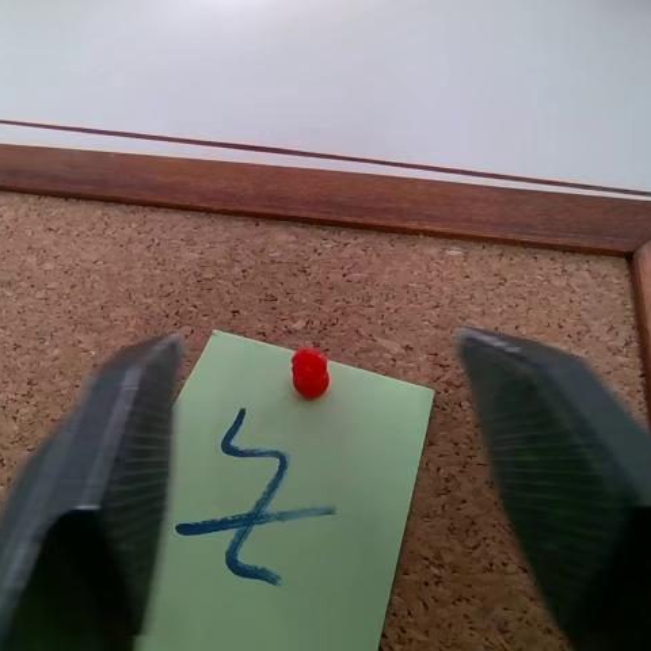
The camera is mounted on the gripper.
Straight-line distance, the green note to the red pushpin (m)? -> 0.030 metres
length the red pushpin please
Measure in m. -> 0.011 metres
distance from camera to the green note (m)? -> 0.100 metres
